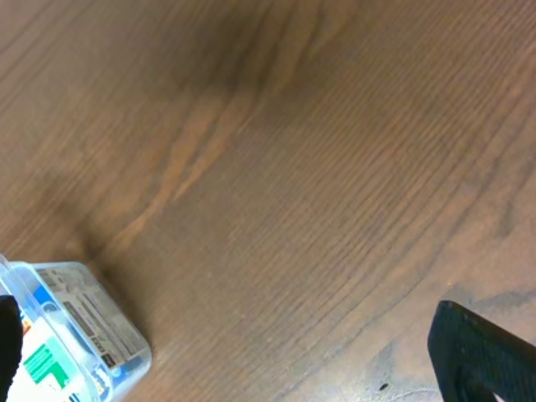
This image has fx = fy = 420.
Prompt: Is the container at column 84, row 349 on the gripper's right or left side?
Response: left

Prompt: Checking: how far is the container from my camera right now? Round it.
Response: 11 inches

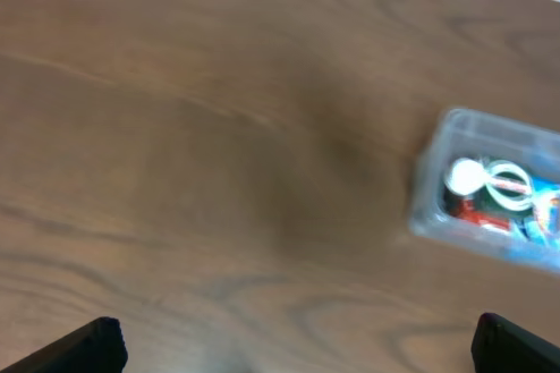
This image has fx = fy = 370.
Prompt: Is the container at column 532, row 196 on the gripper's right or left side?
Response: right

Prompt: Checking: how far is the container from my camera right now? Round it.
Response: 16 inches

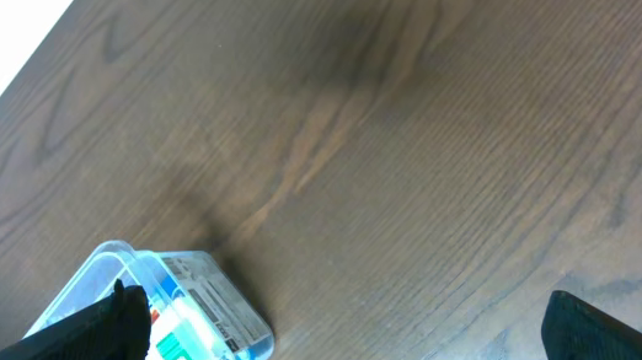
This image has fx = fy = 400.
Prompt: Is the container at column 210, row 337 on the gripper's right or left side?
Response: left

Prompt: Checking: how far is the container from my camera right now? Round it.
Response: 11 inches

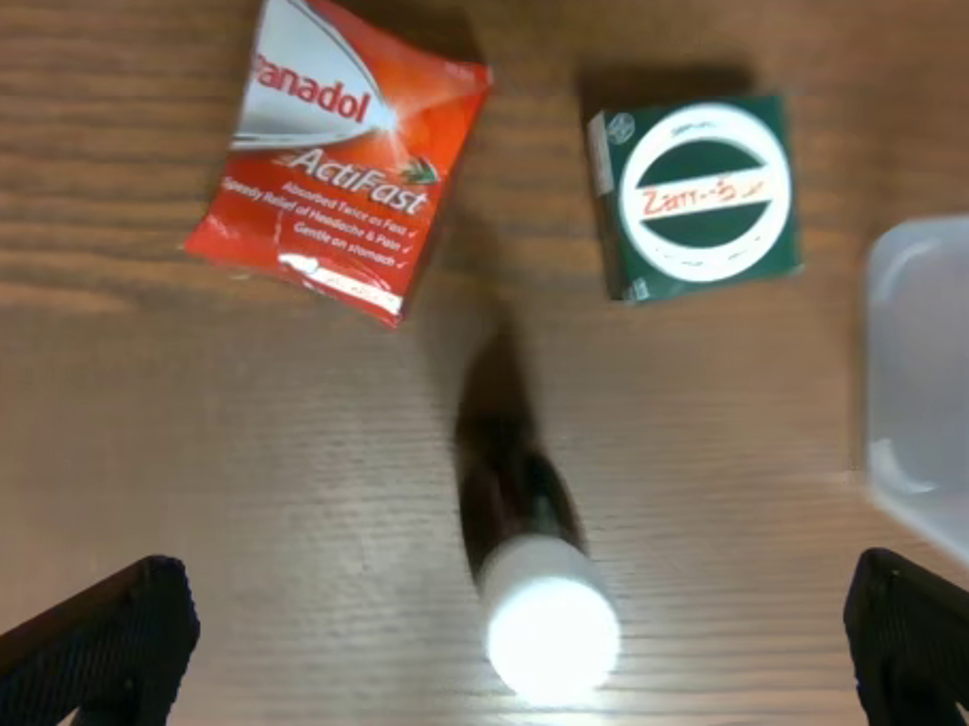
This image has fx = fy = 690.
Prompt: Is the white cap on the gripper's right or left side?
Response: right

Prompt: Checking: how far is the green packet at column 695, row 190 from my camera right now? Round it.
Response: 9 inches

